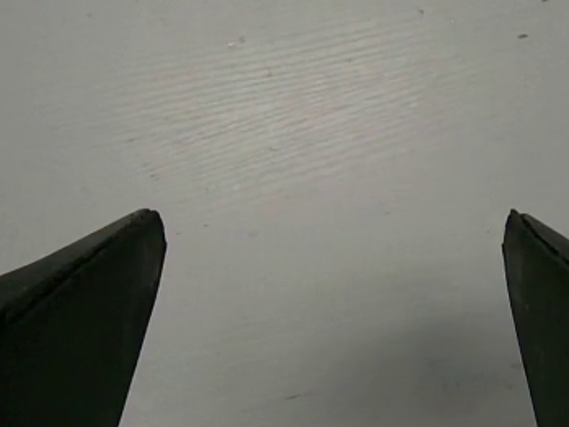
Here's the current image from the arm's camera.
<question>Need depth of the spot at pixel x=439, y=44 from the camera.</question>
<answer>In this image, the depth of the spot at pixel x=439, y=44 is roughly 30.6 centimetres.</answer>
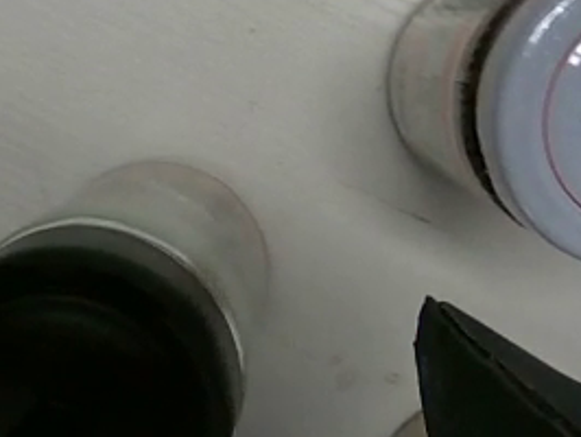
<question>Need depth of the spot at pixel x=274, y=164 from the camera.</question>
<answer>In this image, the depth of the spot at pixel x=274, y=164 is roughly 25.5 centimetres.</answer>
